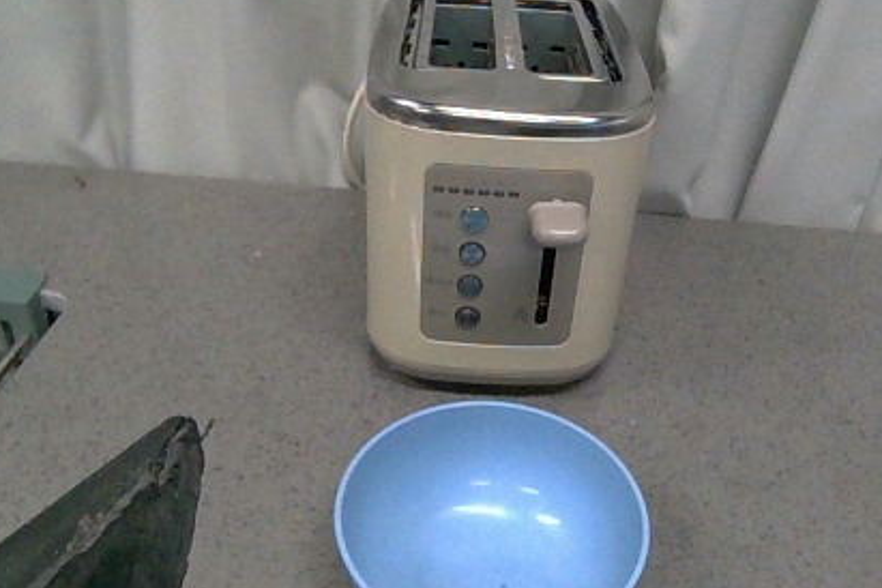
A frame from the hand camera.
Let me know the depth of the cream toaster @ (509, 237). A rough figure will do.

around 45 cm

